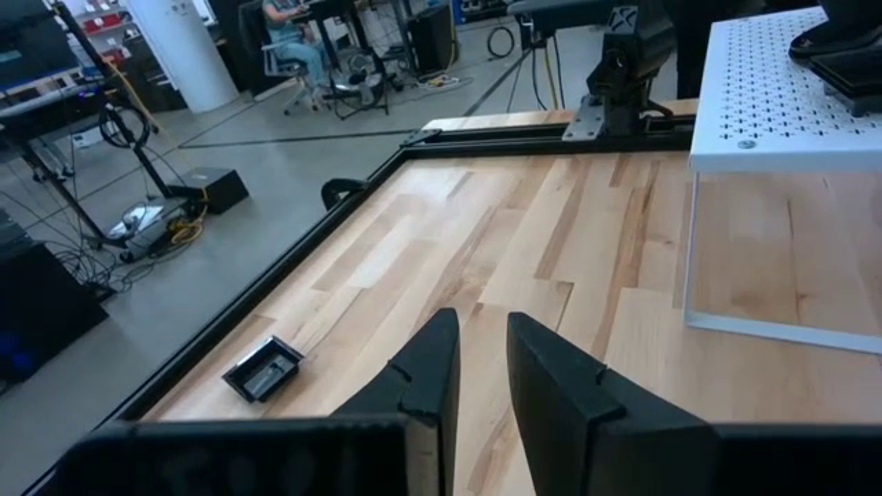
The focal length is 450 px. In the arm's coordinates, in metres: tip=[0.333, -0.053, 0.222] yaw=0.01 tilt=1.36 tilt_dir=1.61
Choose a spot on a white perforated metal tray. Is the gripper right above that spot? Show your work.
White perforated metal tray: pixel (773, 126)
Going straight down, the gripper lands: below the image
Gap right in the image: about 0.196 m
Gap up in the image: about 0.199 m
Image right, in the arm's axes = (cos(yaw), sin(yaw)) = (cos(0.01), sin(0.01)) = (1.000, 0.010)
Image up, in the arm's axes = (-sin(yaw), cos(yaw)) = (-0.010, 1.000)
Move = gap right * image right + gap up * image up = 0.196 * (1.000, 0.010) + 0.199 * (-0.010, 1.000) = (0.194, 0.201) m
New position = tip + move = (0.333, -0.053) + (0.194, 0.201) = (0.527, 0.148) m
Length of the move = sqrt(0.194^2 + 0.201^2) = 0.279 m
Lined up (within 0.02 m)? 0.279 >= 0.02, so no
